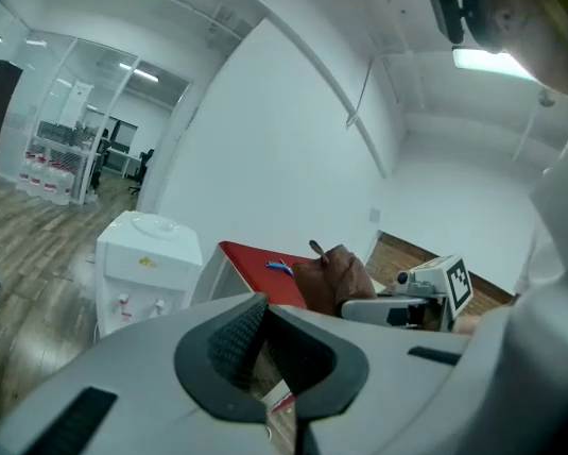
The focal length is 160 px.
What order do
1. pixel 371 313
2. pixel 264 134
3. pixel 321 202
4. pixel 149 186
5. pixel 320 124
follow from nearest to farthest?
pixel 371 313, pixel 264 134, pixel 320 124, pixel 321 202, pixel 149 186

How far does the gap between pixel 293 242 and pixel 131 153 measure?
564.7 cm

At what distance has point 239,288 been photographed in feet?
3.546

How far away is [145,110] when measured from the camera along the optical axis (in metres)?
3.117

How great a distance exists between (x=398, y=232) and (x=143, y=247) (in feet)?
8.131

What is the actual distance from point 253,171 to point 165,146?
76.67 inches

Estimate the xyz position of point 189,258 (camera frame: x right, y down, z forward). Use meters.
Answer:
(-0.263, 0.090, 0.400)

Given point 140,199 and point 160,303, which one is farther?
point 140,199

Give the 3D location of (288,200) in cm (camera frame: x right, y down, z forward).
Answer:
(3.1, -19.1, 112.4)

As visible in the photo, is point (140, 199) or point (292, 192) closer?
point (292, 192)

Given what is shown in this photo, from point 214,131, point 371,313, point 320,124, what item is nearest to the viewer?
point 371,313

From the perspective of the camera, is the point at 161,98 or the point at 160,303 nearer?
the point at 160,303

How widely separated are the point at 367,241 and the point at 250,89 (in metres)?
2.244

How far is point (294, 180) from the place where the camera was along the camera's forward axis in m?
1.098

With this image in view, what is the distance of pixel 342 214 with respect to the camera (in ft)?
5.416

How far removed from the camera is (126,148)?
321.2 centimetres

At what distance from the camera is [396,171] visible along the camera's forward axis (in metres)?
2.080

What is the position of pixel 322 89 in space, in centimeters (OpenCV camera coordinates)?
(30.6, -100.1, 95.7)

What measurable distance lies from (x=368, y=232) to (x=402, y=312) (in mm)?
2293

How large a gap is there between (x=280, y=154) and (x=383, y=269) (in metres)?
2.065

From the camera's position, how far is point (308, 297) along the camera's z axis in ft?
0.601

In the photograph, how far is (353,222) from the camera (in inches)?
74.24

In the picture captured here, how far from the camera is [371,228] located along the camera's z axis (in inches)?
85.03
